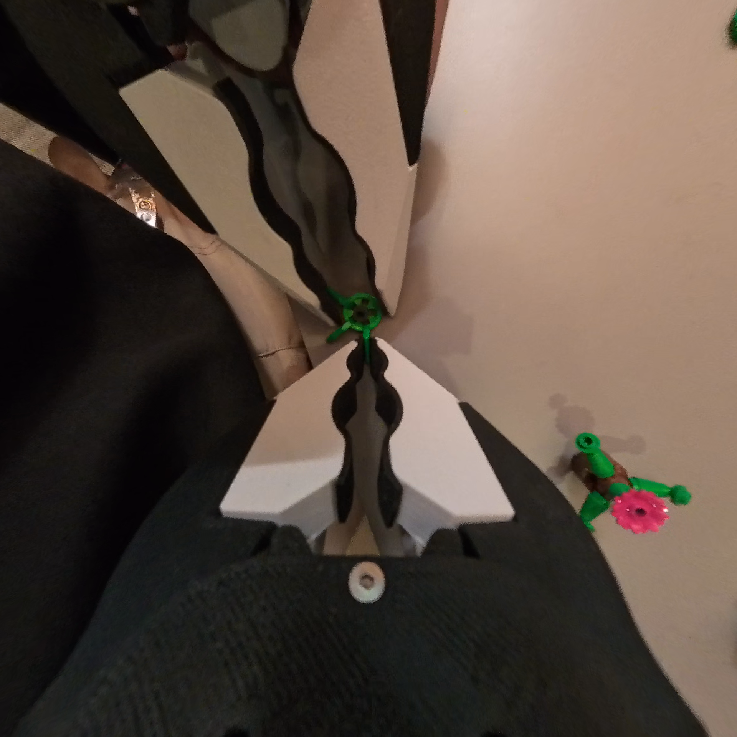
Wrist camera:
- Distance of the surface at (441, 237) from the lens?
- Around 14.1 centimeters
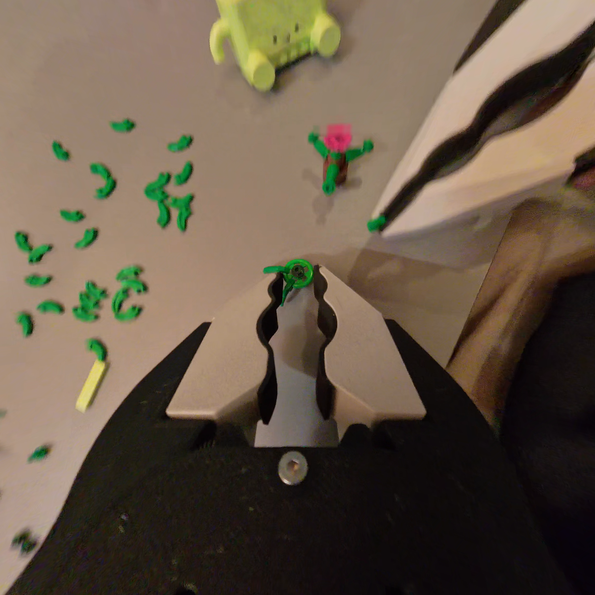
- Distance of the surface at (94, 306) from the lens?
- Around 17.5 centimeters
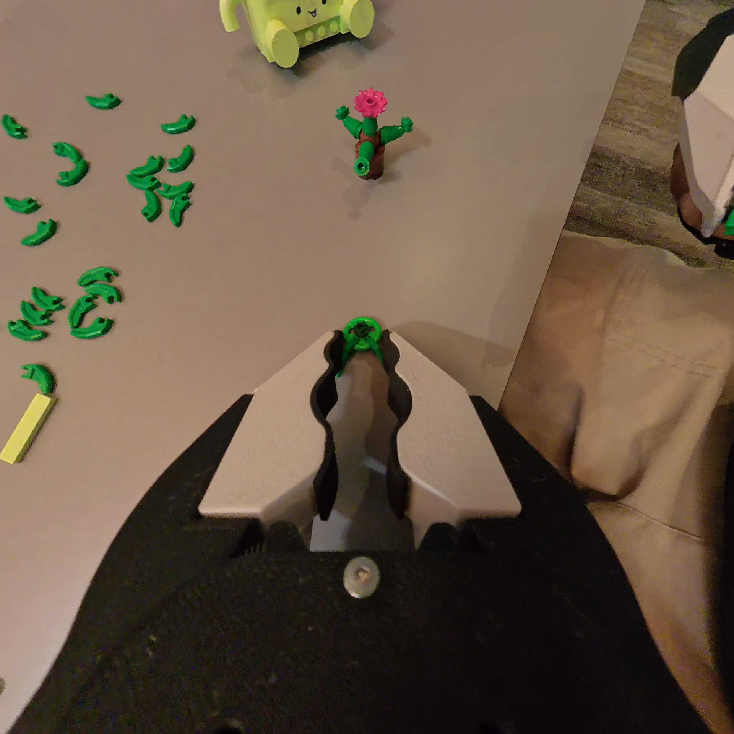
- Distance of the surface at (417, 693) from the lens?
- Around 3.9 centimeters
